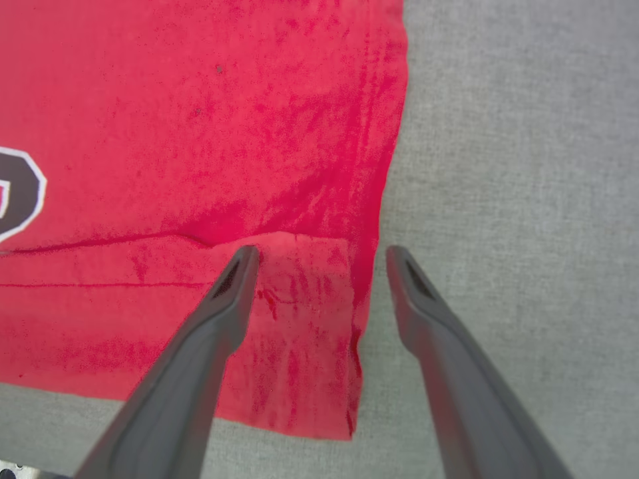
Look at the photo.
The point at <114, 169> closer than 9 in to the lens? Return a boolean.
True

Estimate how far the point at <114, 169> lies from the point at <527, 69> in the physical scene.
Roughly 7.0 in

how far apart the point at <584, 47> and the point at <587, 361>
Roughly 5.3 in

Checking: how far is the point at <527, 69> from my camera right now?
Roughly 5.3 in

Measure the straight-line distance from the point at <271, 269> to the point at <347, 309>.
Roughly 1.3 in

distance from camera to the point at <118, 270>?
Roughly 5.2 in

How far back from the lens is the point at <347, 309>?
Roughly 5.1 in

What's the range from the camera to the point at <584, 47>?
Roughly 5.4 in

